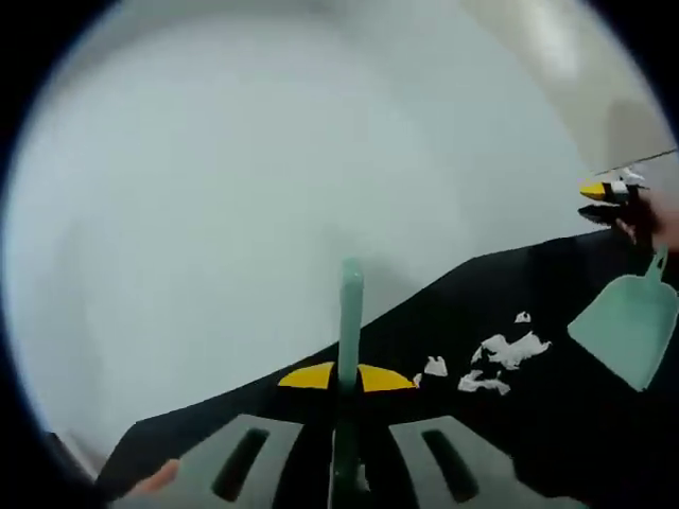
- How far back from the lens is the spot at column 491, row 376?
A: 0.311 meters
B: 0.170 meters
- B
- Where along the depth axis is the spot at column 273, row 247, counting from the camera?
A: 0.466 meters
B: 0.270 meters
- A
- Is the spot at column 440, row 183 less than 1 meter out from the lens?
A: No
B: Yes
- B
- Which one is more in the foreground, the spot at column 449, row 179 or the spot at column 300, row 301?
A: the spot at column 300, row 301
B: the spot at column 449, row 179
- A
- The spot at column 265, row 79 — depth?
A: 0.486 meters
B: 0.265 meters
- A
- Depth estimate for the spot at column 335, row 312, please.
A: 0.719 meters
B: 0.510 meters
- B
